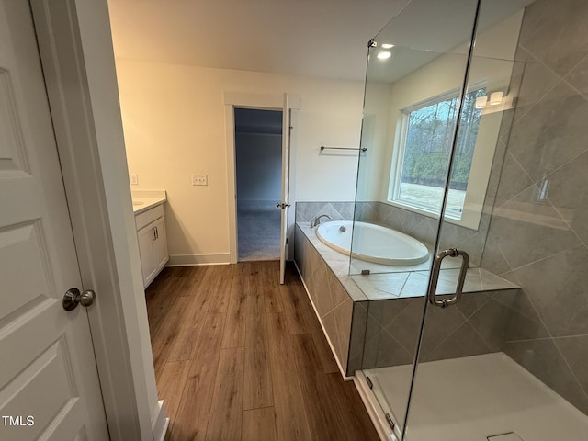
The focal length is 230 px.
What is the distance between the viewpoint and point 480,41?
171cm

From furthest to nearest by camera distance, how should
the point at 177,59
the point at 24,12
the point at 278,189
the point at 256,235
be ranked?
the point at 278,189 → the point at 256,235 → the point at 177,59 → the point at 24,12

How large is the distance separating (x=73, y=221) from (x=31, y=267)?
16 cm

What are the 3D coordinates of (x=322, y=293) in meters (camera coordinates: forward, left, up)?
(1.99, -0.25, -0.62)

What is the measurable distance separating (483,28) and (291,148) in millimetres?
1910

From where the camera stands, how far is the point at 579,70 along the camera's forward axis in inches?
51.9

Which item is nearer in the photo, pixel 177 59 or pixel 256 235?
pixel 177 59

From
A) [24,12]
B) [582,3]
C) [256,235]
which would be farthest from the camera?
[256,235]

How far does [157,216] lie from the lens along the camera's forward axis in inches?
105

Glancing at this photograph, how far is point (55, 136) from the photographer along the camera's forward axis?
2.24ft

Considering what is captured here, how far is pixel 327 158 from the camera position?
307cm

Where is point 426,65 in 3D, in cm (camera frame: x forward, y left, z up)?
(221, -126, 147)

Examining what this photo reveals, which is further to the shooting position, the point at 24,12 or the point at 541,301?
the point at 541,301

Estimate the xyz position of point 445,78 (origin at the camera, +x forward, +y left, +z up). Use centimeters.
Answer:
(203, -131, 123)

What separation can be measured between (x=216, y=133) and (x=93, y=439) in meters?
2.64

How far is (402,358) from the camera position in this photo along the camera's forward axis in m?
1.55

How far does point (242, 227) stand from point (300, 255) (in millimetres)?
2379

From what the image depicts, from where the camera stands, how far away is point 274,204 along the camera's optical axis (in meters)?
7.60

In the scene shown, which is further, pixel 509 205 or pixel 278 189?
pixel 278 189

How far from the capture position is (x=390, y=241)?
2602mm

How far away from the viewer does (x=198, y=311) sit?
83.9 inches

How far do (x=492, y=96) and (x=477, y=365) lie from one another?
1956 millimetres

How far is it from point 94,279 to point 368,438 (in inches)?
56.7
